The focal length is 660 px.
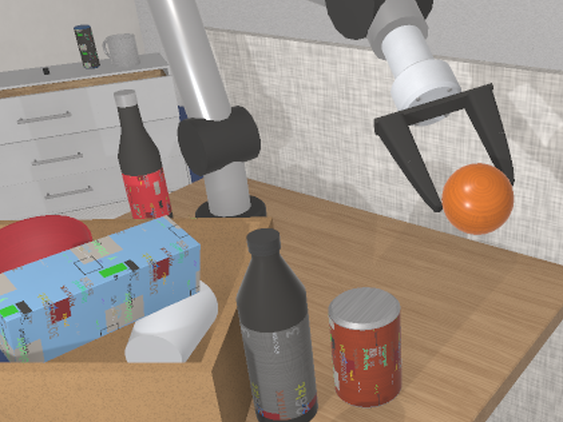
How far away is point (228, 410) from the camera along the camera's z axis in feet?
2.060

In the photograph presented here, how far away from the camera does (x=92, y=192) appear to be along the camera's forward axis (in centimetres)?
243.6

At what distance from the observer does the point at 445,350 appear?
29.59 inches

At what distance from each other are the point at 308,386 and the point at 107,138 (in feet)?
5.902

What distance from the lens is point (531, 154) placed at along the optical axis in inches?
33.92

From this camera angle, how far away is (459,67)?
0.890 metres

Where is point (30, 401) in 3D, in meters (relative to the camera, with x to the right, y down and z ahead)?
(-0.226, 0.174, 0.631)

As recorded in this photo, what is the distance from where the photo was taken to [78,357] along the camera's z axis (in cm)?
82.3

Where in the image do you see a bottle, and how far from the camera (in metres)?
[141, 162], 1.019 metres

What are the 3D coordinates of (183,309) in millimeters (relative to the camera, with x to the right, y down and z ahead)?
(-107, 111, 759)

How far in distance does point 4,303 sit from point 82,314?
0.227 ft

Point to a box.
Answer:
[88, 290]

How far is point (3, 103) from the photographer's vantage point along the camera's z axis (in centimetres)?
215.6

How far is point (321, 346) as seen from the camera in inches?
31.03

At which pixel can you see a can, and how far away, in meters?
[365,346], 0.642 meters
